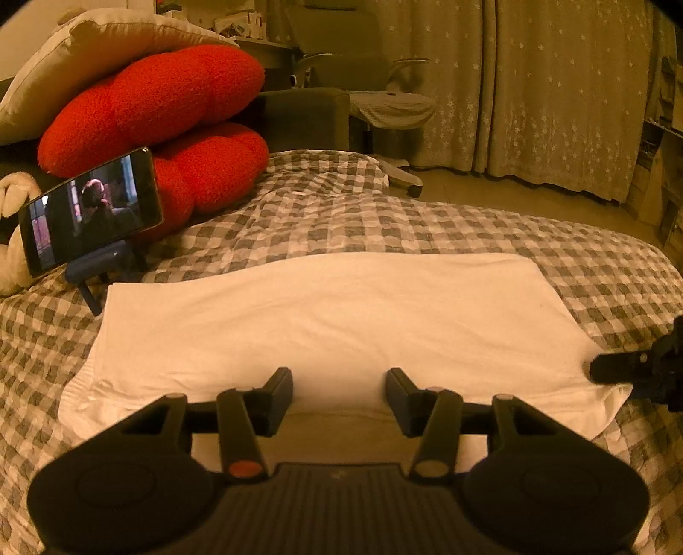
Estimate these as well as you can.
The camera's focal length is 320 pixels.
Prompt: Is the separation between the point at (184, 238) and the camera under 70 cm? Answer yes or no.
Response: Yes.

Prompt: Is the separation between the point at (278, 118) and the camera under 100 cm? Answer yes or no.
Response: Yes.

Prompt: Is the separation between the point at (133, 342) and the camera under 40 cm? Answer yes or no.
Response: Yes.

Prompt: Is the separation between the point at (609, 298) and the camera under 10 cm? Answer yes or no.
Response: No.

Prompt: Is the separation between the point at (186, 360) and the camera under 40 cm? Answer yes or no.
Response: Yes.

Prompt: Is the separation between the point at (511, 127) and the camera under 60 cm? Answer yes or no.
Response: No.

